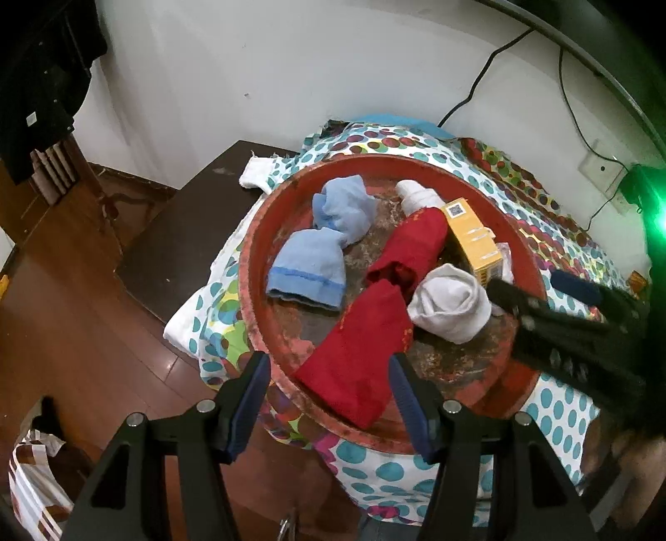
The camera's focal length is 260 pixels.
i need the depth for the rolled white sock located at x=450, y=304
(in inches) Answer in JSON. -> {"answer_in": 7.1}
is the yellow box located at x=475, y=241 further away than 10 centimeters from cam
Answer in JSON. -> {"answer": true}
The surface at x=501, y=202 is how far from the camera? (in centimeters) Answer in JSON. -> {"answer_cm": 33.2}
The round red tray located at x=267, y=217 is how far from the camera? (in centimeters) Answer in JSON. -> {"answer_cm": 23.0}
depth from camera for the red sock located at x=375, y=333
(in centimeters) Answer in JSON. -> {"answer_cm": 16.6}
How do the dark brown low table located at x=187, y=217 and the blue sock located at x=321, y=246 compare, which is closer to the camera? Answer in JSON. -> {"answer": "blue sock"}
